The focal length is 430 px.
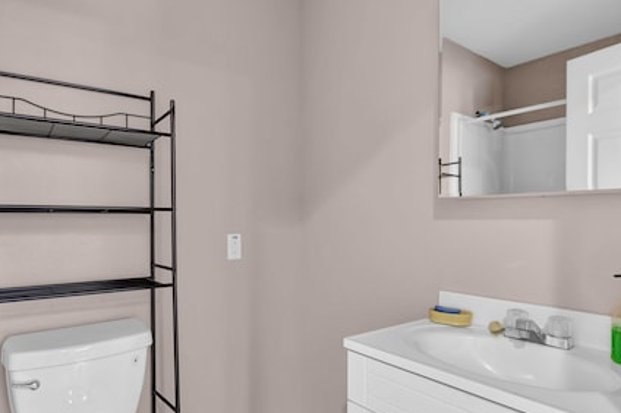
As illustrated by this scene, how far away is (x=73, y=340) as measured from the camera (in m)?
1.30

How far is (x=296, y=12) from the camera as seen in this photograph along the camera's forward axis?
224 centimetres

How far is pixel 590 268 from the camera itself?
1260mm

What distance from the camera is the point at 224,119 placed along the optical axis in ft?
6.27

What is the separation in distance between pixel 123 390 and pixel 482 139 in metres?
1.47

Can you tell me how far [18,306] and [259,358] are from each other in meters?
1.07

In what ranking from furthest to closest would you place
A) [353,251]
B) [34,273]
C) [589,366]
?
[353,251], [34,273], [589,366]

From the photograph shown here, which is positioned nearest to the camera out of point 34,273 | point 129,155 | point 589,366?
point 589,366

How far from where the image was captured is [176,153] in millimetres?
1735

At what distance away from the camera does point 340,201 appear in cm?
198

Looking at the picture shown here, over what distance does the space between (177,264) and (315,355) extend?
0.83 m

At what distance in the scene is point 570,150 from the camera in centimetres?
129

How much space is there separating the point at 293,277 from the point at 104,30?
1365 millimetres

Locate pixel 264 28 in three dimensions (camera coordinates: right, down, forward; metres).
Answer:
(-0.23, -0.84, 2.09)

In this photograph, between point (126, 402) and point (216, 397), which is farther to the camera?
point (216, 397)

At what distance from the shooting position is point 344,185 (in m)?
1.96

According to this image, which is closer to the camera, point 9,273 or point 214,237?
point 9,273

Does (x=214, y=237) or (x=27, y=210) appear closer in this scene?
(x=27, y=210)

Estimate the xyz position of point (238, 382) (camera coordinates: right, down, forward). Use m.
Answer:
(-0.34, 0.82, 1.89)

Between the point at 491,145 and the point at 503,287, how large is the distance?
0.46 metres

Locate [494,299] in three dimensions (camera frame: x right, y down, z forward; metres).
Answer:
(0.58, 0.31, 1.44)

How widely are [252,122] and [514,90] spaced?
107cm

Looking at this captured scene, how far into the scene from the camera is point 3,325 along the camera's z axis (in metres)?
1.29
